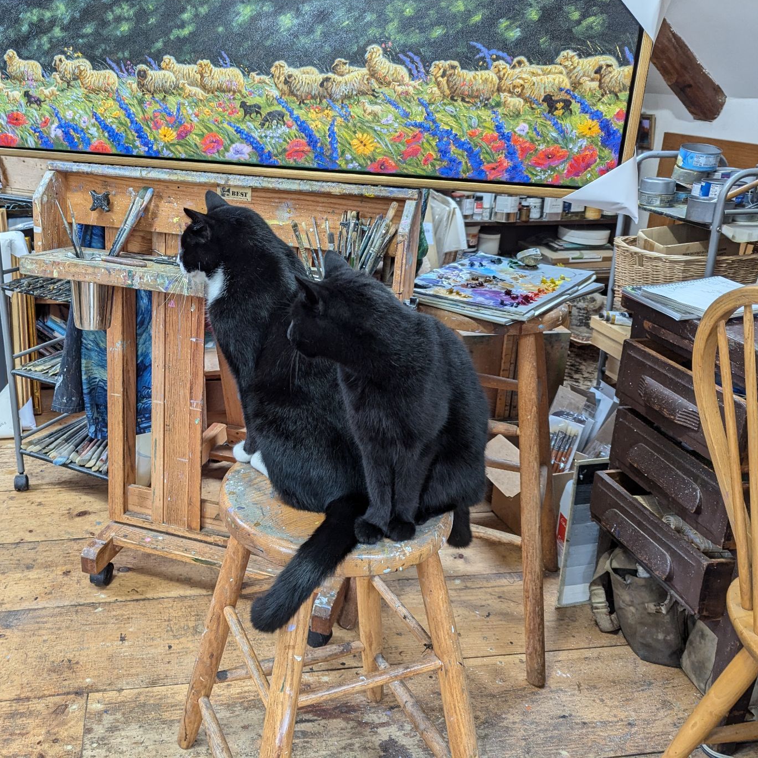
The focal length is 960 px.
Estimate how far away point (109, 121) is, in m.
1.696
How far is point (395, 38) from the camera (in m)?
1.512
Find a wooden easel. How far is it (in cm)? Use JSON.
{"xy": [182, 338], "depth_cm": 175.0}
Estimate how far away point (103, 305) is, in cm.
179.5
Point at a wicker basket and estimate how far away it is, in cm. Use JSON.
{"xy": [672, 267], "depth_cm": 213.4}
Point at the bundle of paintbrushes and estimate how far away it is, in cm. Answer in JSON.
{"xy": [346, 241], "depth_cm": 164.0}
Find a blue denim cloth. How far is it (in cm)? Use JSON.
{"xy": [94, 360], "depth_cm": 209.8}
